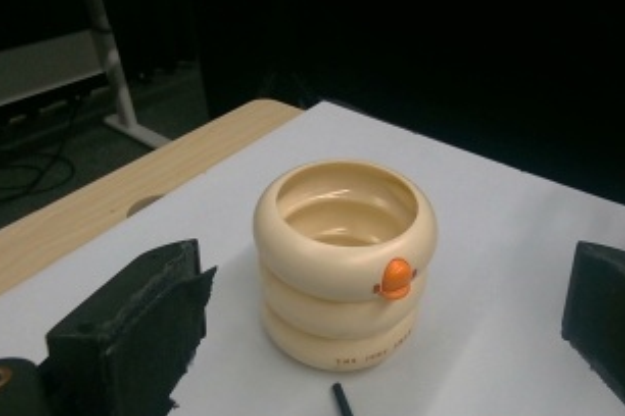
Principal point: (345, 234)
Q: Using a camera-centered coordinate system with x right, y down, z forward, where is the small orange knob, in millimeters?
A: 24, 25, 217
